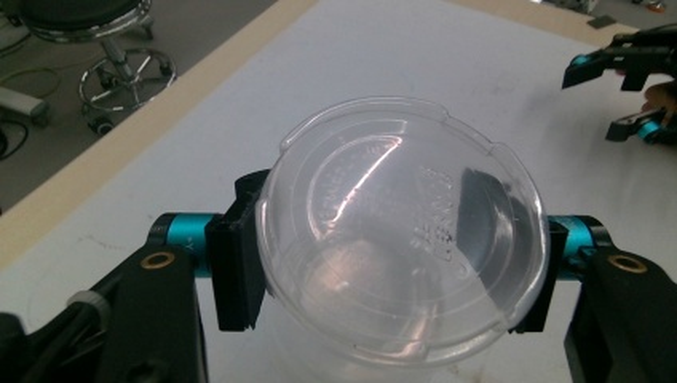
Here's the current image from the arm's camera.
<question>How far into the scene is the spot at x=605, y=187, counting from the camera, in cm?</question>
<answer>34.2 centimetres</answer>
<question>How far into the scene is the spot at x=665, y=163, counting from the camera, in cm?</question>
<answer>36.2 centimetres</answer>
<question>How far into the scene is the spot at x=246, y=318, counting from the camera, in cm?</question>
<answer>8.4 centimetres</answer>
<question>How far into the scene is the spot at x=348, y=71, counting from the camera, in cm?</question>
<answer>43.2 centimetres</answer>
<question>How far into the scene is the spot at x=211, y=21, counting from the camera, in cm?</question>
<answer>155.8 centimetres</answer>
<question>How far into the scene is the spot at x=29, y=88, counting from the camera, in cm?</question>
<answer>130.9 centimetres</answer>
